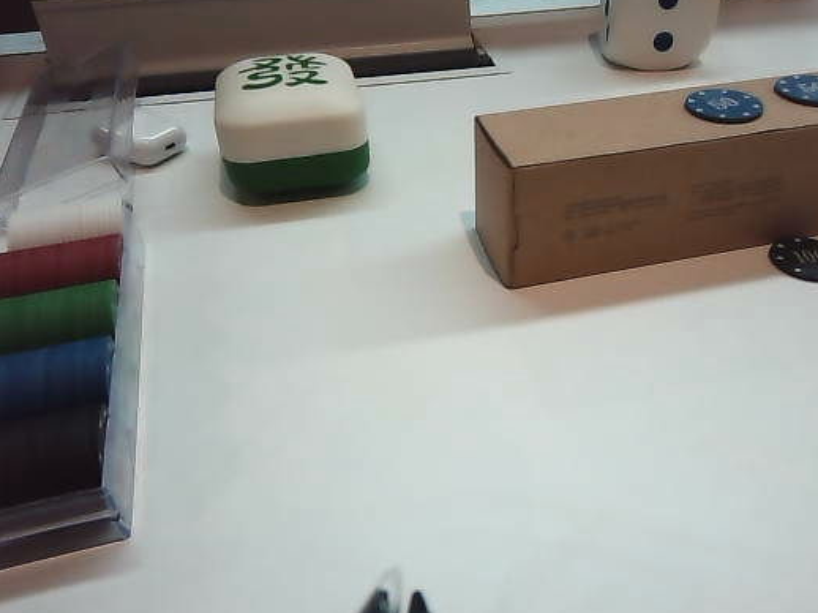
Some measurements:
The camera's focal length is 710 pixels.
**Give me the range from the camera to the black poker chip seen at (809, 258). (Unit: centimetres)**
Approx. 37.9 cm

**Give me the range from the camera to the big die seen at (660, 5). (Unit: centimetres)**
Approx. 56.2 cm

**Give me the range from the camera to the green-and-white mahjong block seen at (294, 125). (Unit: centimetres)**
Approx. 40.8 cm

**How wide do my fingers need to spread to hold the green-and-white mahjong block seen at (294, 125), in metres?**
Approx. 0.085 m

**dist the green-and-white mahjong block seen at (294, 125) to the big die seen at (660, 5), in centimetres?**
Approx. 32.4 cm

